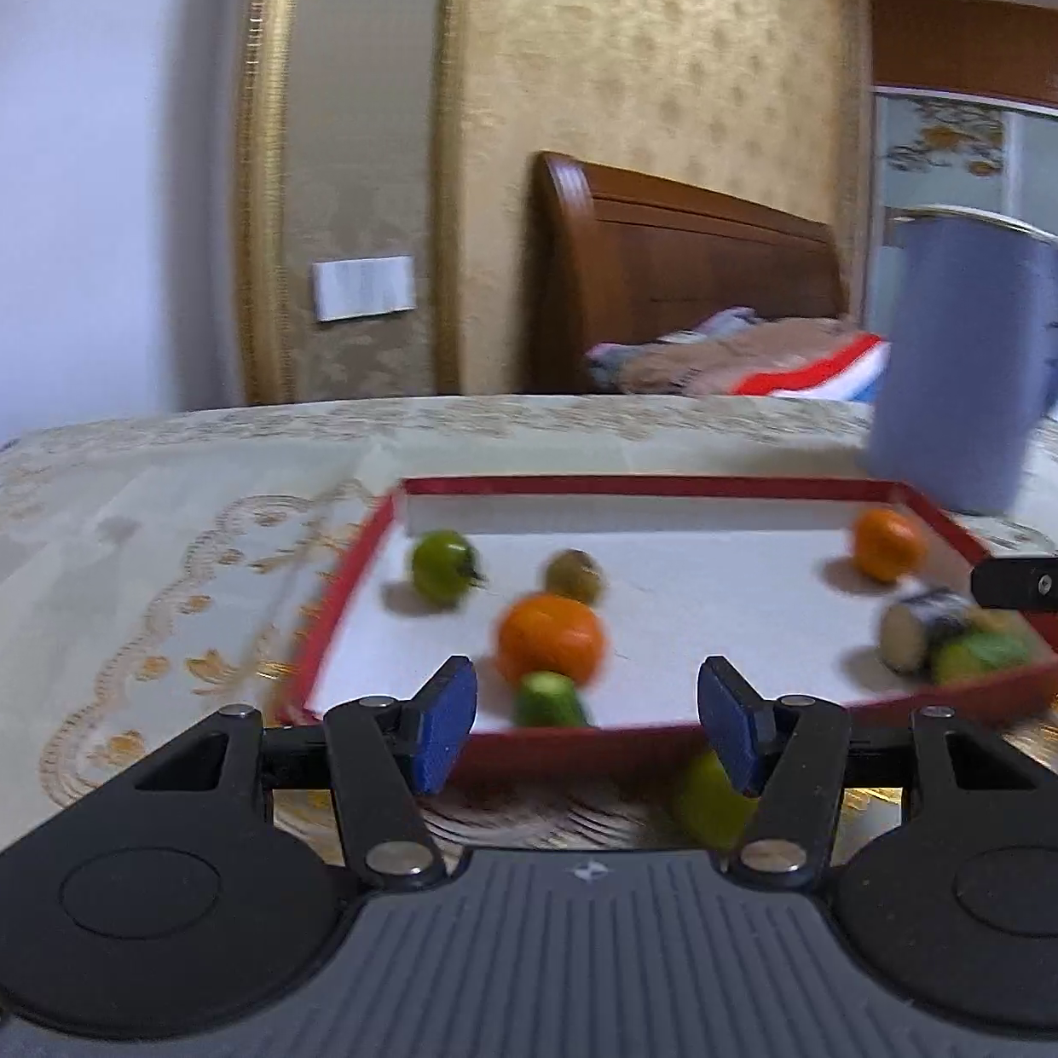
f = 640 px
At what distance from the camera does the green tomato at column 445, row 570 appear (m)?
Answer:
0.282
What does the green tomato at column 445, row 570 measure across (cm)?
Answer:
3.3
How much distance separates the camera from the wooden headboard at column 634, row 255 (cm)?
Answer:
133.4
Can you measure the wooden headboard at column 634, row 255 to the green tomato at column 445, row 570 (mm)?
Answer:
1224
